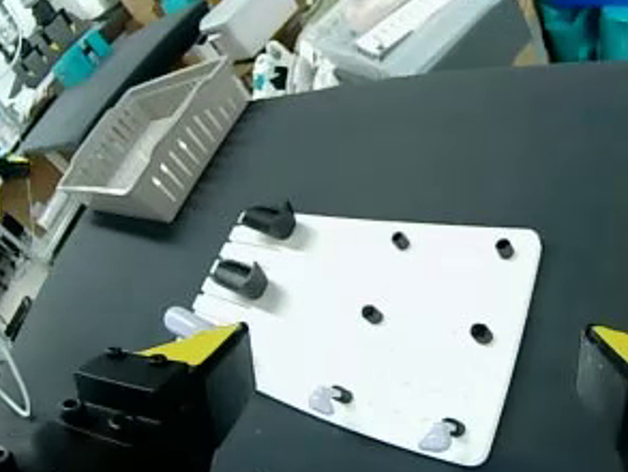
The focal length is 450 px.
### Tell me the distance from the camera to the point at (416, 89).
About 447 millimetres

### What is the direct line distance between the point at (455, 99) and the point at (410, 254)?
About 176 millimetres

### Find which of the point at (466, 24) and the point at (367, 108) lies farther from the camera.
The point at (466, 24)

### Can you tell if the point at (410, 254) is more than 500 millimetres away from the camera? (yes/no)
No

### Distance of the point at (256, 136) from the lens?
About 573 millimetres

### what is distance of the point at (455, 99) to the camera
About 403 millimetres

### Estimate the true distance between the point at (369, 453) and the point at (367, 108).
About 346 millimetres

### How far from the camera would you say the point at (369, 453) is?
About 269 millimetres

